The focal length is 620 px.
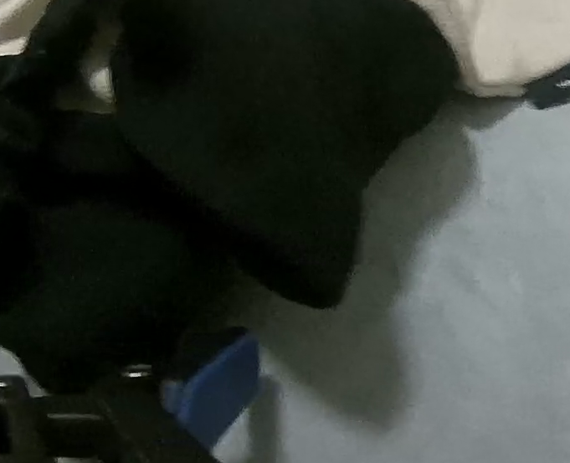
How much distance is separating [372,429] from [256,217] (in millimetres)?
70

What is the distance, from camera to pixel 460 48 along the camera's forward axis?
219 millimetres

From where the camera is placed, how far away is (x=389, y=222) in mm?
207

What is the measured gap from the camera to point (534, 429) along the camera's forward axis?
0.518 ft

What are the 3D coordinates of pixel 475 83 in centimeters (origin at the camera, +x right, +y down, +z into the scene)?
(7.3, -5.8, 22.9)

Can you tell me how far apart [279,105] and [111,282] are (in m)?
0.066

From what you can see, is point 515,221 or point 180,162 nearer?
point 180,162

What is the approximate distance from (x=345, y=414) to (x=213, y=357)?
0.213 ft

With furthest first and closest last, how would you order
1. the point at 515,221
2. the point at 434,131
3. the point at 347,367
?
1. the point at 434,131
2. the point at 515,221
3. the point at 347,367

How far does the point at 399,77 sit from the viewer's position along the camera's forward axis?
0.552 feet

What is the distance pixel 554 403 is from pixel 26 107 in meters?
0.189

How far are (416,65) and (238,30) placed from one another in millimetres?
57

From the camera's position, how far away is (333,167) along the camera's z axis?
0.137m

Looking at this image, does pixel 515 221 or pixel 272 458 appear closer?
pixel 272 458

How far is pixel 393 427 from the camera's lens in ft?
0.539

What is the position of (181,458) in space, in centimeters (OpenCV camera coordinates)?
(-1.4, 2.9, 7.6)

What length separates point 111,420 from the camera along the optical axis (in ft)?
0.285

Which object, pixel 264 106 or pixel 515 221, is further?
pixel 515 221

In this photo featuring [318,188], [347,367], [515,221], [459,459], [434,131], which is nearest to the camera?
[318,188]

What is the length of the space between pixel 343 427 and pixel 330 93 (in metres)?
0.090

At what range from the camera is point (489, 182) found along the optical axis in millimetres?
213

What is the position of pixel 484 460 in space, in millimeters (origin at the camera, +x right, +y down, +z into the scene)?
(51, 63, 155)

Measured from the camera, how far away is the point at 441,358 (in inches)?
6.89
